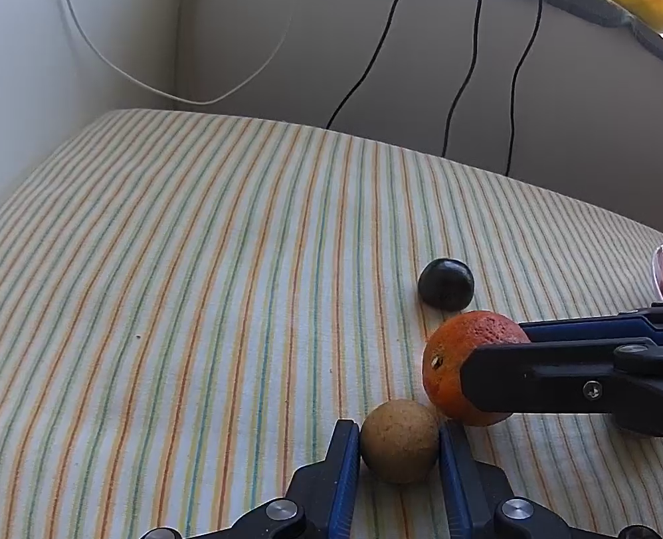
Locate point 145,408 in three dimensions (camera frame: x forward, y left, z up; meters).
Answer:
(0.120, 0.063, -0.043)

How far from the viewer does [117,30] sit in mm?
262

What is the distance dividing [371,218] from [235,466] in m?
0.142

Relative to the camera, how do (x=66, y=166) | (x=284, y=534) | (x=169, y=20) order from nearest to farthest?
(x=284, y=534), (x=66, y=166), (x=169, y=20)

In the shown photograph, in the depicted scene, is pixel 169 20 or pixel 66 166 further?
pixel 169 20

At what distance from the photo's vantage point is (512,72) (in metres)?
0.365

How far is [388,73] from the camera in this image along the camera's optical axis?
14.95 inches

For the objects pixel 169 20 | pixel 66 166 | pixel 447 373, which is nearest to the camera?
pixel 447 373

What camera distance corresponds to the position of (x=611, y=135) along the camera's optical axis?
0.399 m

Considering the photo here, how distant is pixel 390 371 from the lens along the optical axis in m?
0.146

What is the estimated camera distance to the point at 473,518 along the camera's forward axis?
66 millimetres

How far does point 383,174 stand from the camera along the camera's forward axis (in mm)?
248

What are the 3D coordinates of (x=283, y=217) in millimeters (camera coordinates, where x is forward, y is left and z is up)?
(200, 24, 26)

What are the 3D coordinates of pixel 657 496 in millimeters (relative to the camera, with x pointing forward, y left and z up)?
(109, -133, -92)

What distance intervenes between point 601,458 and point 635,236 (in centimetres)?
23.8

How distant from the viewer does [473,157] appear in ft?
1.457

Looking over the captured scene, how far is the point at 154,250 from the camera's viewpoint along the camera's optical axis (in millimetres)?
173

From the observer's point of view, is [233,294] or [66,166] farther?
[66,166]

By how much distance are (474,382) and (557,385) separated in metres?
0.024

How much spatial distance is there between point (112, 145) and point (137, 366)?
17.6 centimetres

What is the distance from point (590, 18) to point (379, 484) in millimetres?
468

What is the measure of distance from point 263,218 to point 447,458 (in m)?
0.142

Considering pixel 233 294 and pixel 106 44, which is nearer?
pixel 233 294
